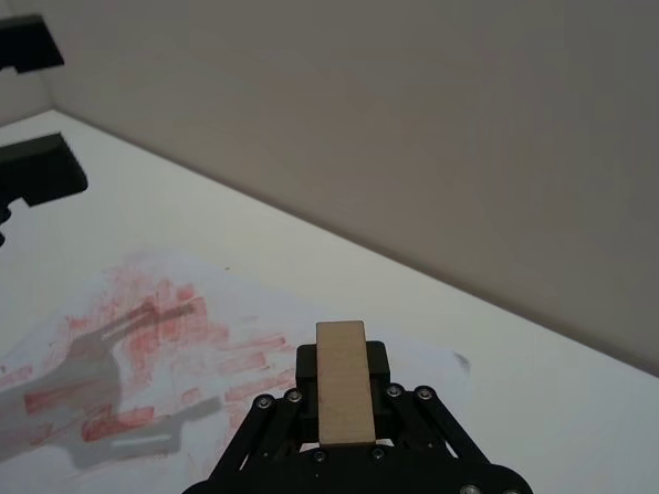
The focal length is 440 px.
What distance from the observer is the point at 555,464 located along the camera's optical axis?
0.245 m

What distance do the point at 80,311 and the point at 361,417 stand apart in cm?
27.6

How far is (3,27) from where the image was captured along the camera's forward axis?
164 millimetres

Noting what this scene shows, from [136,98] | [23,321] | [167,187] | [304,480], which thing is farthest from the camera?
[136,98]

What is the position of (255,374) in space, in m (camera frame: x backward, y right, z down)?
(-0.287, -0.048, 0.084)

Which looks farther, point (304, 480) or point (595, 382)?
point (595, 382)

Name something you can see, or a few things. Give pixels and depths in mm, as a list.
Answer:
- stamp [344, 381]: 143 mm

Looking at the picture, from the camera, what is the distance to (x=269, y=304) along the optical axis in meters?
0.331

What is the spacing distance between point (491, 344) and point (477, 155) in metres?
0.129

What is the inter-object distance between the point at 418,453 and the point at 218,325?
23.1 cm

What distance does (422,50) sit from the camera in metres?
0.264

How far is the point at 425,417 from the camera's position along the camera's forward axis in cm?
13.6

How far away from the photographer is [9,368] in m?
0.290

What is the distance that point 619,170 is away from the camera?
0.234 meters

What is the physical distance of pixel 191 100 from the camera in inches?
16.64

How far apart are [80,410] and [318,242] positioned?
0.686 feet

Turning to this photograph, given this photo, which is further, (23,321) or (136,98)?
(136,98)

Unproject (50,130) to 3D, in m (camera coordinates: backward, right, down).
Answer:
(-0.550, -0.357, -0.148)
